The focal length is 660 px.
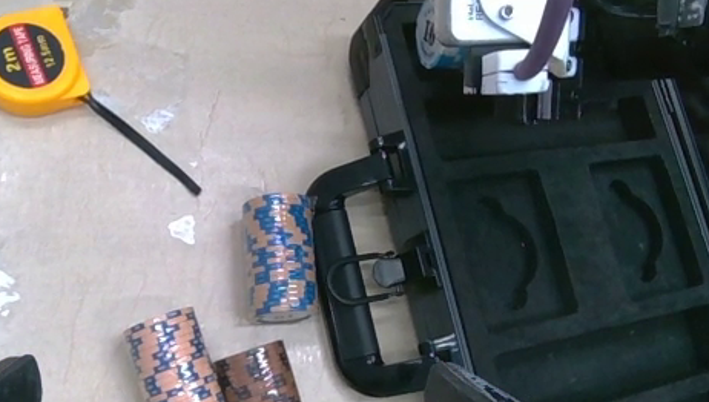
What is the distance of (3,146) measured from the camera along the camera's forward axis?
0.353 m

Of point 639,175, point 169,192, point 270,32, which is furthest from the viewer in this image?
point 639,175

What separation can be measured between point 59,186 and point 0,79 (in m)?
0.065

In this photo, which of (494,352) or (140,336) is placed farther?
(494,352)

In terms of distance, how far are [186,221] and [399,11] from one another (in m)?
0.185

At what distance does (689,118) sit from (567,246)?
15.6 centimetres

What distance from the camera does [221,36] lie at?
0.431 m

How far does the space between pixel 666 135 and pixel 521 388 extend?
0.211m

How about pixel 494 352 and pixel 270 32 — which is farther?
pixel 270 32

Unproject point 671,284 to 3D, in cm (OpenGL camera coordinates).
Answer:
(20.6, -5.6, -46.1)

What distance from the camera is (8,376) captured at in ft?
0.386

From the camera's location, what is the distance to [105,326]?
0.346m

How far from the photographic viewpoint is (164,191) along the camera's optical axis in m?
0.383

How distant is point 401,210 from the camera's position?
0.406 metres

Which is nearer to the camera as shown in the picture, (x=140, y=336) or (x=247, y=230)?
(x=140, y=336)

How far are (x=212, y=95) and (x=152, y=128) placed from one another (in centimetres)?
4.5

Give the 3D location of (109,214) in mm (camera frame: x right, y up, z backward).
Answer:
(-141, -7, -366)

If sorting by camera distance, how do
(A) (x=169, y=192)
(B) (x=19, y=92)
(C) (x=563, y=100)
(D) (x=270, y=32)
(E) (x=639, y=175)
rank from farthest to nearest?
(E) (x=639, y=175), (D) (x=270, y=32), (A) (x=169, y=192), (B) (x=19, y=92), (C) (x=563, y=100)

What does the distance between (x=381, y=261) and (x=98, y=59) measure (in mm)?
209

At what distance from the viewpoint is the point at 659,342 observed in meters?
0.450

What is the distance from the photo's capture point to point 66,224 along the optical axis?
0.354 metres

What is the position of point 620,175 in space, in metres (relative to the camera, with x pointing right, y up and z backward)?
(0.175, 0.015, -0.471)

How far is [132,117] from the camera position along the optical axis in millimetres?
390
